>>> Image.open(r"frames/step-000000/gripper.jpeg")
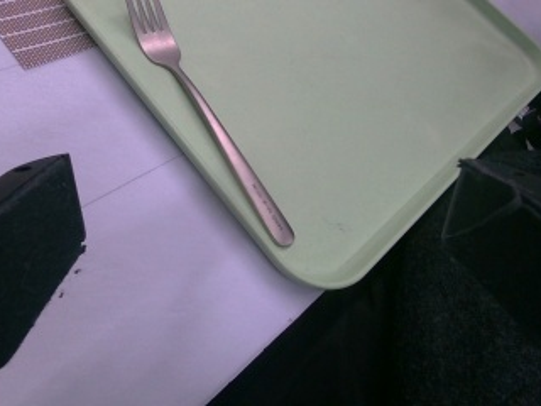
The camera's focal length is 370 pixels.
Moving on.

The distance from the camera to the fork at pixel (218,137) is 212 millimetres.
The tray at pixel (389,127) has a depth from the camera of 272 millimetres.
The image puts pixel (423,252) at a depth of 272 millimetres.
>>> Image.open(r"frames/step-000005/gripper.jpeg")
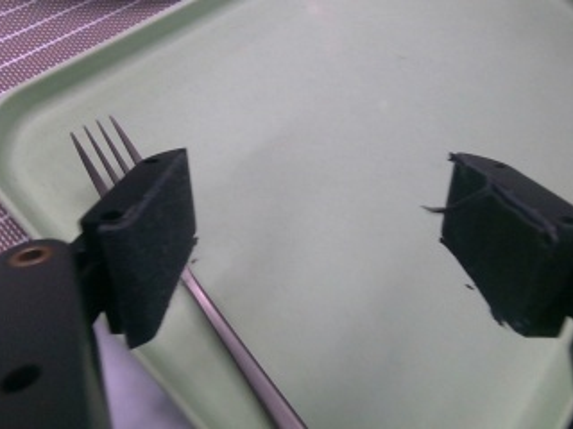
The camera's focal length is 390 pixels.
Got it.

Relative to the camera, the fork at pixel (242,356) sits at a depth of 158 millimetres.
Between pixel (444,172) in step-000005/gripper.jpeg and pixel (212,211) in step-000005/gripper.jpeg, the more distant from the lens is pixel (444,172) in step-000005/gripper.jpeg.
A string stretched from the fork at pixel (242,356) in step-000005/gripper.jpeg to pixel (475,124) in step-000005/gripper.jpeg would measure 185 millimetres.
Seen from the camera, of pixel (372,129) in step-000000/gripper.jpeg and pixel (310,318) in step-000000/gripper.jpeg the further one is pixel (372,129) in step-000000/gripper.jpeg.
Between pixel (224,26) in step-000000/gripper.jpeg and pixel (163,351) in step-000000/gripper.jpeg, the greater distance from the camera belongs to pixel (224,26) in step-000000/gripper.jpeg.
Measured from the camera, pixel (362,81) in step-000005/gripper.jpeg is 220 millimetres away.
